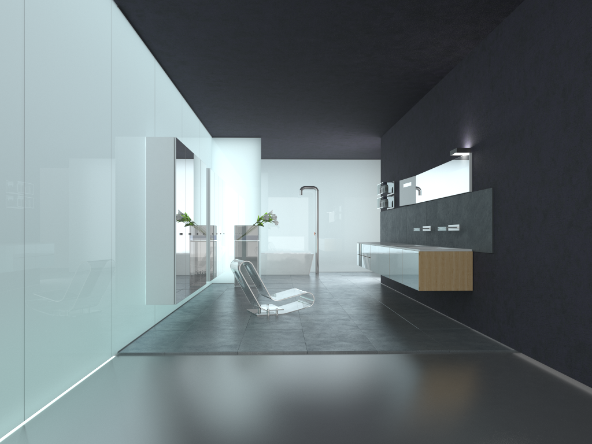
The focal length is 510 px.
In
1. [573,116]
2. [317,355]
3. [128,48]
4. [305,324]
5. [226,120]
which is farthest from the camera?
[226,120]

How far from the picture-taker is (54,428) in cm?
348

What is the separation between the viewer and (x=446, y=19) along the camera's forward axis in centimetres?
597

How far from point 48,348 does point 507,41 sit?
5.65 meters

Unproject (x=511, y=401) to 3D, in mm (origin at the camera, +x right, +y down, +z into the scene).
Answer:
(1691, 1322, 4025)

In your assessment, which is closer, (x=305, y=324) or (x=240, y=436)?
(x=240, y=436)

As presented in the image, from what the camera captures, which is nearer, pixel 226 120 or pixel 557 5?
pixel 557 5

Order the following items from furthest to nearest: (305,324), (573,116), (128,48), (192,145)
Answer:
(192,145) > (305,324) > (128,48) > (573,116)

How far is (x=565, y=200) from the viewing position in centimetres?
469

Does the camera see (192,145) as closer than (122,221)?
No

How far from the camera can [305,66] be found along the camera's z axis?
7.65 metres

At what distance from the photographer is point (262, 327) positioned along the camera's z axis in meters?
7.07

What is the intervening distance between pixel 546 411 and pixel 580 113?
2.53 meters

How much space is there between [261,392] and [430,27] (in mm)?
4676

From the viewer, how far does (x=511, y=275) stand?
18.9 feet

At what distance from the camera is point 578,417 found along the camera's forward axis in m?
3.68

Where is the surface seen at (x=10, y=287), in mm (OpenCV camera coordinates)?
(-1884, 360, 3385)

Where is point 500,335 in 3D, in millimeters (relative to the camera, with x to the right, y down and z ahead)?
(2420, 1203, 6053)

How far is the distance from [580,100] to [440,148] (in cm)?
393

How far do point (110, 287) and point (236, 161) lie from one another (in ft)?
27.1

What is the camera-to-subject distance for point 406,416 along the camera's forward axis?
370 cm

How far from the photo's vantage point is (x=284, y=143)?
14.1 metres

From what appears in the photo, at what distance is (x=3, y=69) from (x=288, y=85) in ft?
18.9
